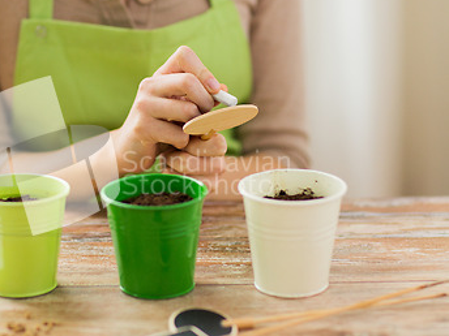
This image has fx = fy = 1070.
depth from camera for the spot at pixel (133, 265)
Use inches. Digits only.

37.4

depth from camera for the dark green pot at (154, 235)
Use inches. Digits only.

36.9

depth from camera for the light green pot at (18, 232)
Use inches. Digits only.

37.3

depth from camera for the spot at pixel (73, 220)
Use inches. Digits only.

45.6

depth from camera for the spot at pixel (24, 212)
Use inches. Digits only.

36.9

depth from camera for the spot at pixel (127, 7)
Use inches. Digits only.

54.3

